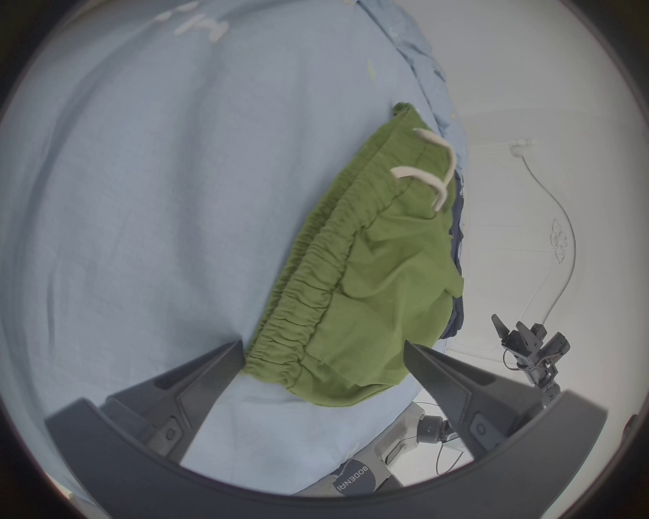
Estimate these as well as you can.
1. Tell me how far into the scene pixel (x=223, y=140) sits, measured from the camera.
67 millimeters
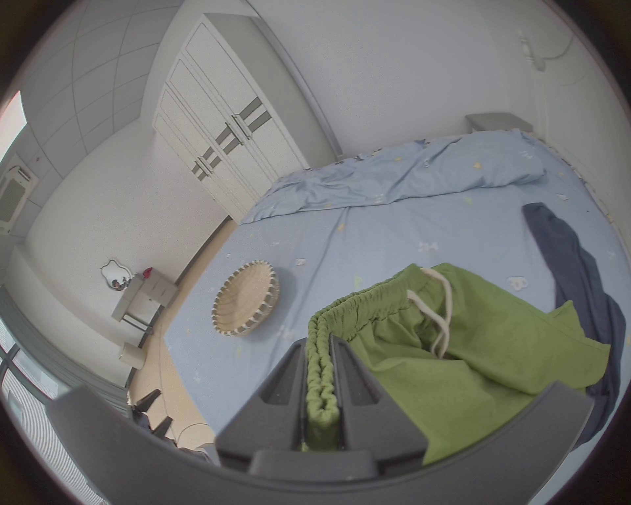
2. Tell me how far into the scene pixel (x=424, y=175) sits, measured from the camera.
493 millimeters
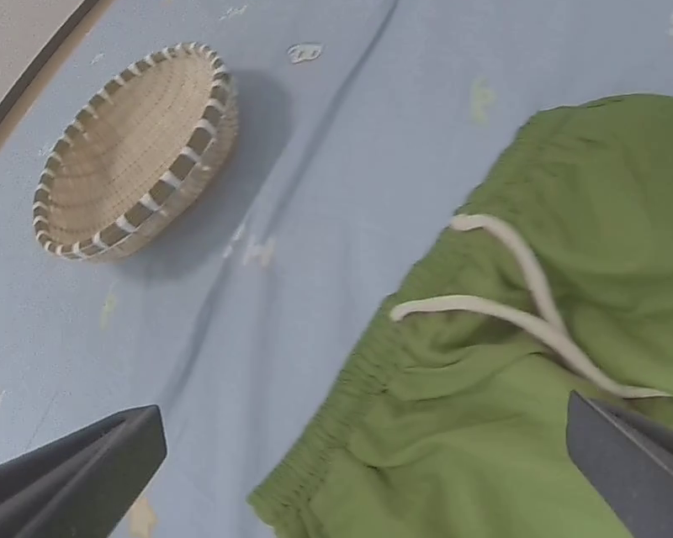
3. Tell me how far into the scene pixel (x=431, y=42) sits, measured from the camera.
378 millimeters
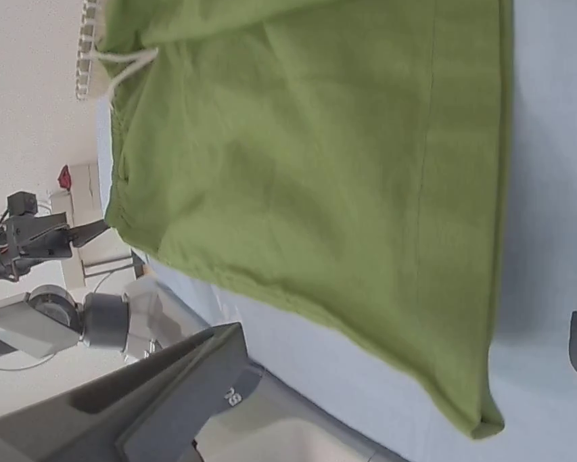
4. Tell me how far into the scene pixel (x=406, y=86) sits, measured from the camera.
106 millimeters
